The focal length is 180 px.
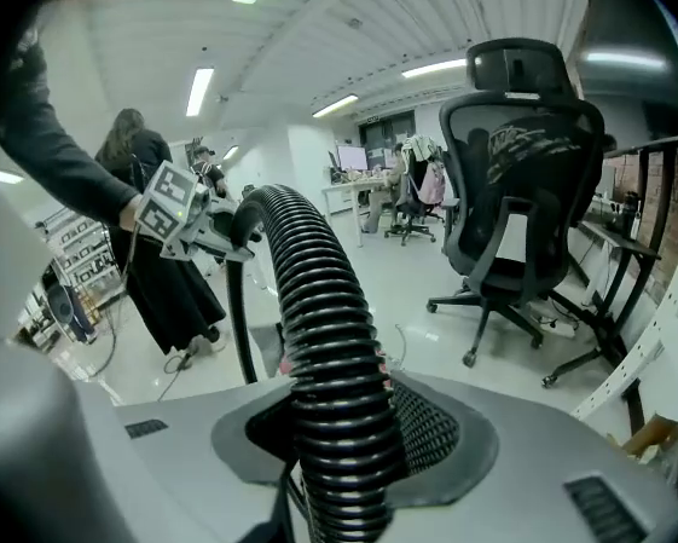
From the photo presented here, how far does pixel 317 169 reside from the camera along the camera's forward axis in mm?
4341

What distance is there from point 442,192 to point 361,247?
1140 mm

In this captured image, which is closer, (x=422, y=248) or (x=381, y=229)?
(x=422, y=248)

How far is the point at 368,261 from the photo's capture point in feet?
6.003

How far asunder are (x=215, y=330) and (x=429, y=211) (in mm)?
2408

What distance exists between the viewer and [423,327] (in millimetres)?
917

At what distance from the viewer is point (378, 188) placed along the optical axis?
2.202 metres

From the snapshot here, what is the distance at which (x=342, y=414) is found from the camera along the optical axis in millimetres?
66

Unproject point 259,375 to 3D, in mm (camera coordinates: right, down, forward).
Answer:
(-404, 508, 795)

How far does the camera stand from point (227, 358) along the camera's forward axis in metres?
0.921

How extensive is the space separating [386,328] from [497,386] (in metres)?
0.618

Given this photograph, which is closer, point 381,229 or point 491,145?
point 491,145

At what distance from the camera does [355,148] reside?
2446mm

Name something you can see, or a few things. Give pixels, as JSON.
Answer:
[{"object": "black office chair", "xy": [520, 182]}, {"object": "hose", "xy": [313, 302]}]

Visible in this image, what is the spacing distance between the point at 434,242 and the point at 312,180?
11.458ft

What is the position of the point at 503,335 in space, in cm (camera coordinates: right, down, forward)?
(87.0, 33.3, 71.8)

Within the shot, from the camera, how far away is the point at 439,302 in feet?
3.120

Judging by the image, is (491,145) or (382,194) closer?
(491,145)
